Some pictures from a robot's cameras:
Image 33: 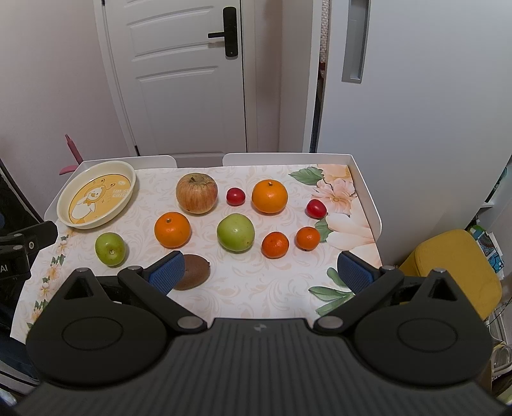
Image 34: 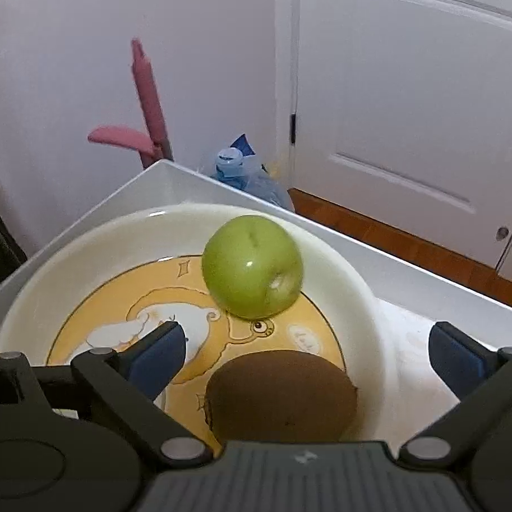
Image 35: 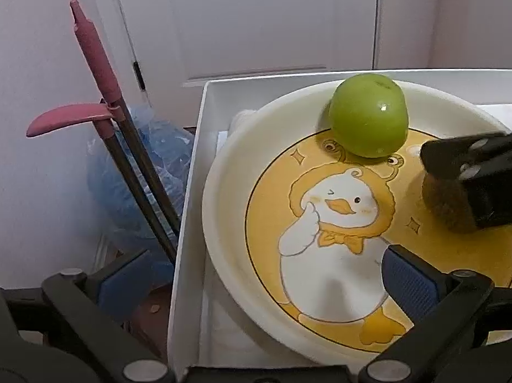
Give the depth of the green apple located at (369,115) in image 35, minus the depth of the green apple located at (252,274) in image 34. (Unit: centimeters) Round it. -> 3 centimeters
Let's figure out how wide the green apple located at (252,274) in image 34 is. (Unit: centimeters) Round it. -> approximately 5 centimeters
